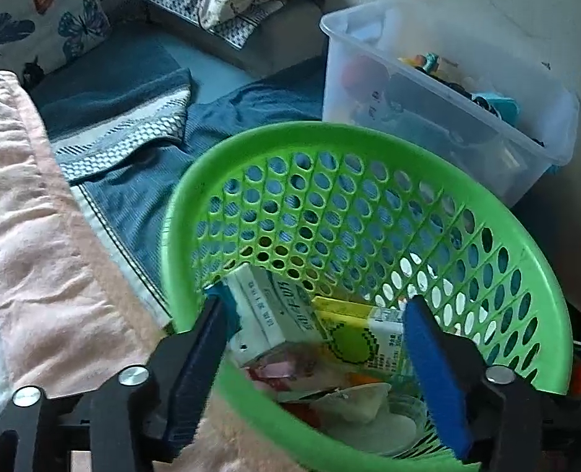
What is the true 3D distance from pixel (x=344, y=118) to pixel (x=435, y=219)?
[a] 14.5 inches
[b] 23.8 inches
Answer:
[a]
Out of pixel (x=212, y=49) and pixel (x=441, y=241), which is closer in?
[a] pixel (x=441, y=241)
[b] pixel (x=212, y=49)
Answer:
[a]
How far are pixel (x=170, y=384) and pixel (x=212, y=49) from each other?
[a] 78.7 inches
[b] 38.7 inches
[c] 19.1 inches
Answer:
[b]
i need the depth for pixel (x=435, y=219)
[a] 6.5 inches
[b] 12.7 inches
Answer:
[b]
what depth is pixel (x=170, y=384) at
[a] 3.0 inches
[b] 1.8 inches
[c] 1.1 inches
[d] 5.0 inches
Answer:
[a]
